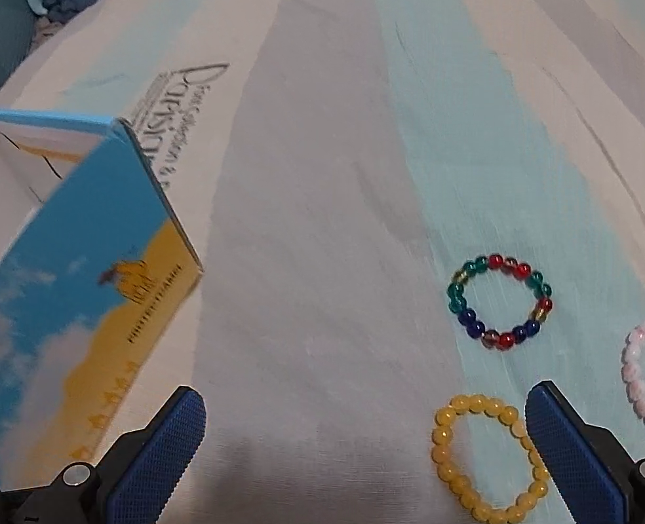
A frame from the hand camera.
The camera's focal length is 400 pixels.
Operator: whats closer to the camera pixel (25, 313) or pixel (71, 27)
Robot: Pixel (25, 313)
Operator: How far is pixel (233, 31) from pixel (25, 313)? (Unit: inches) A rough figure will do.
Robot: 20 inches
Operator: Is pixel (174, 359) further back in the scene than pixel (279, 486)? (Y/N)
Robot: Y
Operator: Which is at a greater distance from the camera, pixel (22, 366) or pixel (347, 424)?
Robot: Pixel (347, 424)
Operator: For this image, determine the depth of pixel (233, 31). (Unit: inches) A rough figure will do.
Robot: 19 inches
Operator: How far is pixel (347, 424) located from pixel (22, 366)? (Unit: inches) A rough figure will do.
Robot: 6 inches
